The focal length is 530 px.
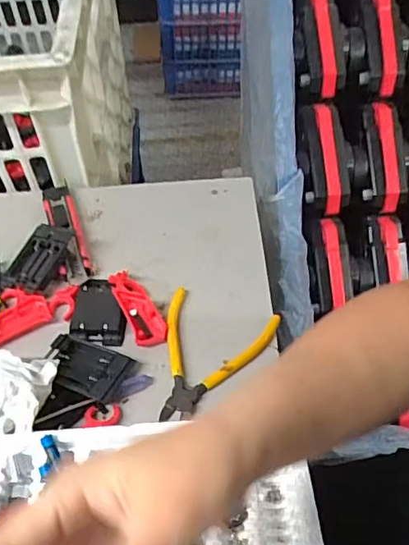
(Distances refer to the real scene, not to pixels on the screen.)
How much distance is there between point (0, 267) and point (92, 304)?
0.427 ft

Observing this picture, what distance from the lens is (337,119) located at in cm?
73.0

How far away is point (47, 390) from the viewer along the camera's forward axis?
437mm

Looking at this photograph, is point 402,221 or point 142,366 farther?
point 402,221

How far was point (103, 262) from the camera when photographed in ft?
1.92

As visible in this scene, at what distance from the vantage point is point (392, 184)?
0.73m

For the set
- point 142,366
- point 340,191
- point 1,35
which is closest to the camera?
point 142,366

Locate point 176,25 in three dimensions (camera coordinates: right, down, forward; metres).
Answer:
(-0.093, -0.814, 1.952)

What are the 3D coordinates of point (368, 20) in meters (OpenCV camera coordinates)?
(0.208, -0.313, 0.739)

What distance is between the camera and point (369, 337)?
0.31 m

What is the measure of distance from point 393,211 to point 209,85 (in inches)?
59.48

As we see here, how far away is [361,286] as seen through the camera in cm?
71.7

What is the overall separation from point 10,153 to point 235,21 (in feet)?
5.04

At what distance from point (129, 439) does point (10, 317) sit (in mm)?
201

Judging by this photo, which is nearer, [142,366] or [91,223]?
[142,366]

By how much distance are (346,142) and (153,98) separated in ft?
5.27

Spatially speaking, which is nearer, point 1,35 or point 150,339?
point 150,339

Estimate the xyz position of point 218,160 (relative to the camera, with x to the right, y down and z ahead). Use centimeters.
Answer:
(4.8, -36.3, 187.2)

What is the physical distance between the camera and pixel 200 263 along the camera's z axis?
58.3 centimetres

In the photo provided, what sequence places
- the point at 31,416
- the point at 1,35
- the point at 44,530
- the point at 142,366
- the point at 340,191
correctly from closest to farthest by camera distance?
the point at 44,530 < the point at 31,416 < the point at 142,366 < the point at 340,191 < the point at 1,35

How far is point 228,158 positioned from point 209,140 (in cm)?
10.4

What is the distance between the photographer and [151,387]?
1.556 ft

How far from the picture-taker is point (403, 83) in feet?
2.45
